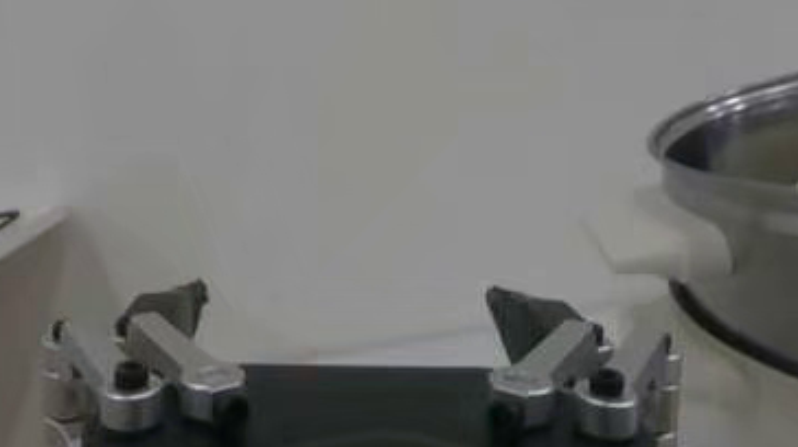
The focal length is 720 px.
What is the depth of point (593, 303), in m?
0.677
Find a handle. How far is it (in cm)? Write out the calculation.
Location: (652, 239)
Opposite edges: (588, 233), (720, 233)
Size in pixels = 720 - 588 = 132 px
Actual size: about 5.3 cm
Distance from the camera = focal length * actual size / size in pixels = 720 * 5.3 / 132 = 28.9 cm
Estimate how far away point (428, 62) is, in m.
0.668
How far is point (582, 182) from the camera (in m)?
0.664
